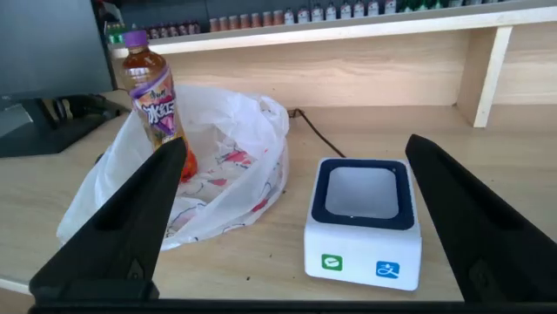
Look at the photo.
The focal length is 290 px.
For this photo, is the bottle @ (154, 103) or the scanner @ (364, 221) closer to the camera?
scanner

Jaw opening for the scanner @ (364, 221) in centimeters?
9.6

